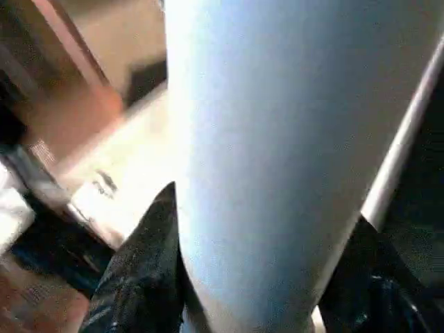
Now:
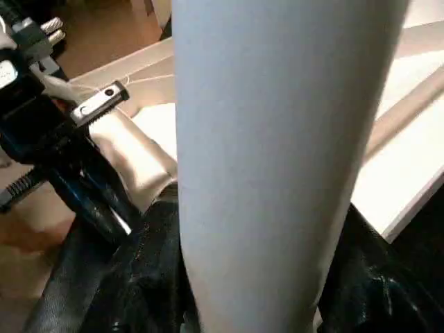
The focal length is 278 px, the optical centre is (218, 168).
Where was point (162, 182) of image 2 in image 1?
hidden
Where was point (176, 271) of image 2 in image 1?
on the gripper
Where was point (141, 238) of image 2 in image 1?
on the gripper
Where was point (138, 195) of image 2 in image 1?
hidden
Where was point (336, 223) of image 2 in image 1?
on the gripper
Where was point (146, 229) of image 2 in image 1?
on the gripper
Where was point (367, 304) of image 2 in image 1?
on the gripper
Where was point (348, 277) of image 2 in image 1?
on the gripper
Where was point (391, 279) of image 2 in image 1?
on the gripper
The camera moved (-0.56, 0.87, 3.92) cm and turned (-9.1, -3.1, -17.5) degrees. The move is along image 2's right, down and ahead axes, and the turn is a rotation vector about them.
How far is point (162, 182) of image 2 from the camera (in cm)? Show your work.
Match in image 1: hidden, so can't triangulate
Estimated depth ≈ 27.0 cm
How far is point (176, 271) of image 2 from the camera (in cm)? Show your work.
Match in image 1: it moves with the camera, so can't triangulate
Estimated depth ≈ 6.7 cm
